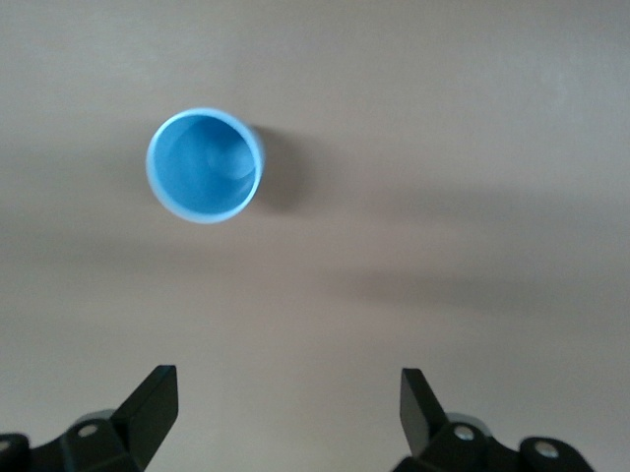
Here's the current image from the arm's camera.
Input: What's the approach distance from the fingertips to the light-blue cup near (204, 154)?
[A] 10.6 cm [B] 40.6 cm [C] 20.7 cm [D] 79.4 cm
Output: [C]
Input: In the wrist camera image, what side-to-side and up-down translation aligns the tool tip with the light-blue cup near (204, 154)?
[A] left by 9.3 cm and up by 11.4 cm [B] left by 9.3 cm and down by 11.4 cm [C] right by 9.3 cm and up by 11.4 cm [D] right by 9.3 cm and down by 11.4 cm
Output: [A]
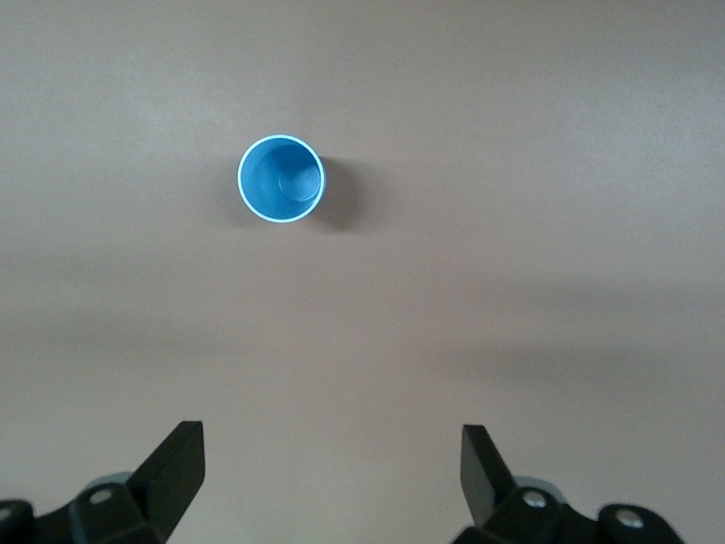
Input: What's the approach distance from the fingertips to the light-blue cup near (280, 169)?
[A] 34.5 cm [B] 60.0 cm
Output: [A]
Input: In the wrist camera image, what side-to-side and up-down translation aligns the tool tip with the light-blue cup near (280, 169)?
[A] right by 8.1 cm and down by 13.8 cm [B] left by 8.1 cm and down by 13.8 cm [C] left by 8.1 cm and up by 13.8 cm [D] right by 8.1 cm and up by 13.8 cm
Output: [C]
